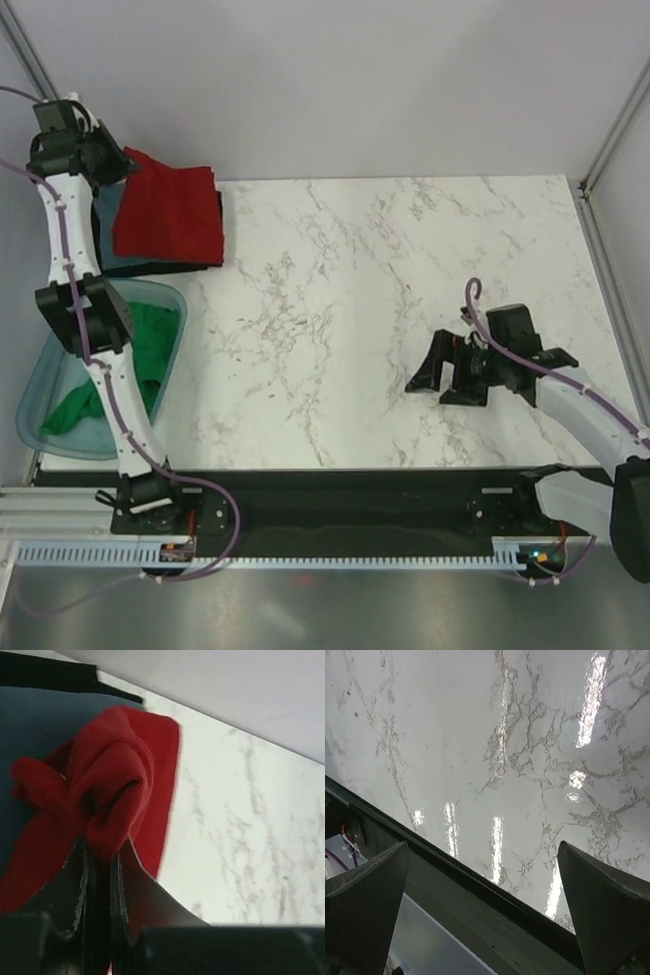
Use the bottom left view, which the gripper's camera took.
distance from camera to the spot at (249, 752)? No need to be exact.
0.53 meters from the camera.
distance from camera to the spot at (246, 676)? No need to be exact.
0.37 meters from the camera.
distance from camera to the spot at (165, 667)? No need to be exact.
0.37 meters from the camera.
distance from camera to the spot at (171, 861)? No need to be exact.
0.46 meters from the camera.
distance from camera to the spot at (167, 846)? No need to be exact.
0.45 meters from the camera.
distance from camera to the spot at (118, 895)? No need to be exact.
0.09 meters from the camera.
